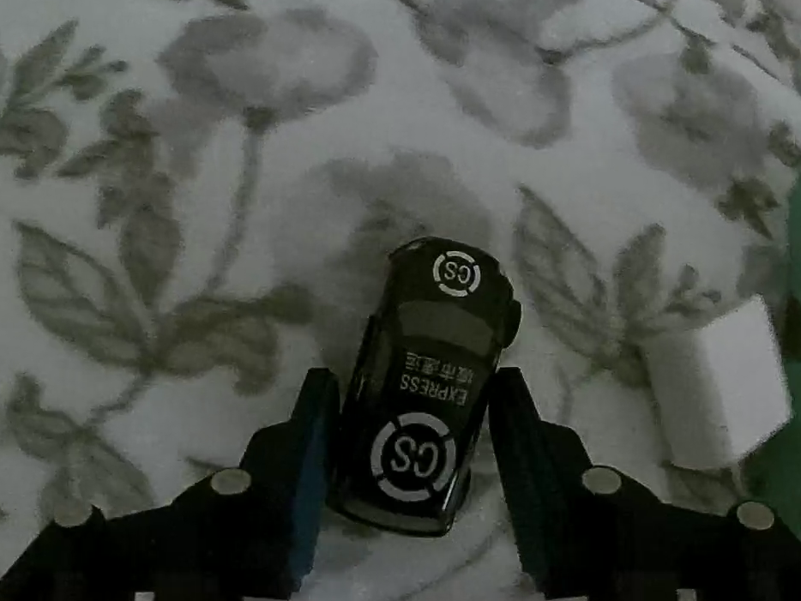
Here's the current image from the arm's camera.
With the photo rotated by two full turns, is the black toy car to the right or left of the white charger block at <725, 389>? Left
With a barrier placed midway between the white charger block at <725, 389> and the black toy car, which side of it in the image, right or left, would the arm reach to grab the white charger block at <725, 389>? Right
